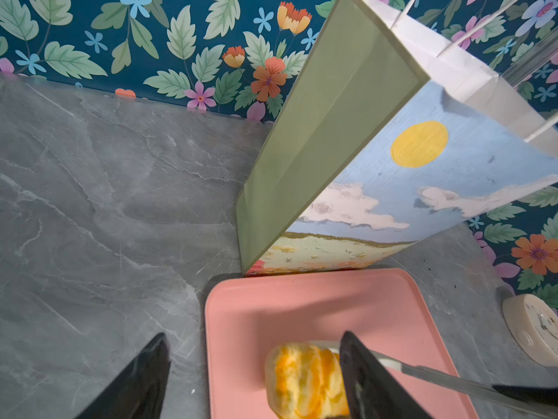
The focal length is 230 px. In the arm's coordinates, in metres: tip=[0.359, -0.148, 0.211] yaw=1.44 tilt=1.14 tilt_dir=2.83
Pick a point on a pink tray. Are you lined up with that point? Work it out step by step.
Pink tray: pixel (264, 311)
Where the gripper would land if lowered straight down: (184, 380)
Error right in the image ≈ 0.087 m
Error up in the image ≈ 0.068 m
Image right, in the arm's axes = (cos(yaw), sin(yaw)) = (cos(1.44), sin(1.44)) = (0.130, 0.991)
Image up, in the arm's axes = (-sin(yaw), cos(yaw)) = (-0.991, 0.130)
Move = error right × image right + error up × image up = 0.087 × (0.130, 0.991) + 0.068 × (-0.991, 0.130) = (-0.056, 0.095) m
Goal = tip + move = (0.359, -0.148) + (-0.056, 0.095) = (0.303, -0.053) m
Length of the move = √((-0.056)² + 0.095²) = 0.110 m
Lined up (within 0.02 m)? 0.110 ≥ 0.02, so no
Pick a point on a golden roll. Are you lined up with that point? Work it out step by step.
Golden roll: pixel (303, 374)
Where the gripper would land if lowered straight down: (184, 380)
Error right in the image ≈ 0.095 m
Error up in the image ≈ 0.000 m
Image right, in the arm's axes = (cos(yaw), sin(yaw)) = (cos(1.44), sin(1.44)) = (0.130, 0.991)
Image up, in the arm's axes = (-sin(yaw), cos(yaw)) = (-0.991, 0.130)
Move = error right × image right + error up × image up = 0.095 × (0.130, 0.991) + 0.000 × (-0.991, 0.130) = (0.012, 0.094) m
Goal = tip + move = (0.359, -0.148) + (0.012, 0.094) = (0.371, -0.054) m
Length of the move = √(0.012² + 0.094²) = 0.095 m
Lined up (within 0.02 m)? 0.095 ≥ 0.02, so no
